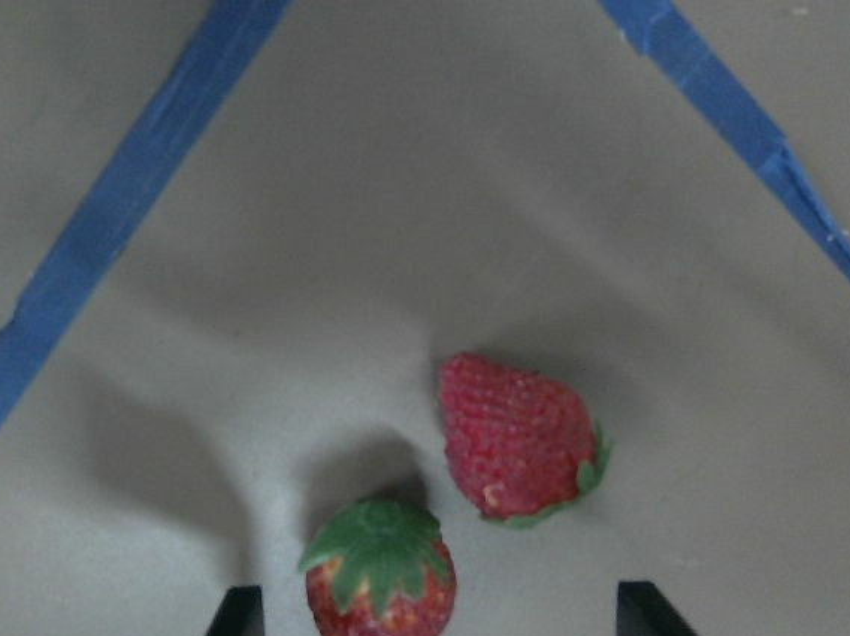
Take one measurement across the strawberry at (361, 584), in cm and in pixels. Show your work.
True size ~ 3.0 cm
Endpoints: (307, 599), (452, 561)
Size in pixels = sqrt((452 - 307)**2 + (599 - 561)**2) = 150 px
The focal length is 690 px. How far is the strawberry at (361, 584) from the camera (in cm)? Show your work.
Depth = focal length * true size / size in pixels = 690 * 3.0 / 150 = 13.8 cm
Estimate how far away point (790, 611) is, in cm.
19.4
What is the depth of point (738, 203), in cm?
15.2
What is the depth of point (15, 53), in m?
0.115
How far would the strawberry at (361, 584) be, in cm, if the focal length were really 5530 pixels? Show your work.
Depth = focal length * true size / size in pixels = 5530 * 3.0 / 150 = 110.6 cm
